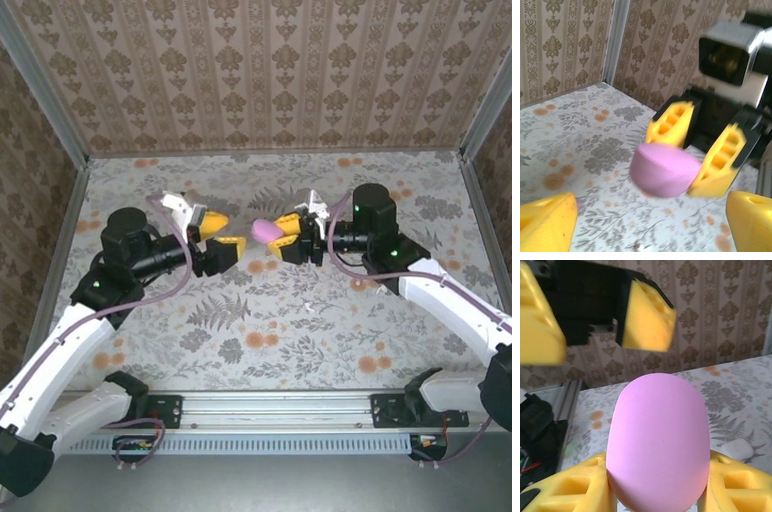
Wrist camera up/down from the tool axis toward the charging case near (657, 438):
Up.
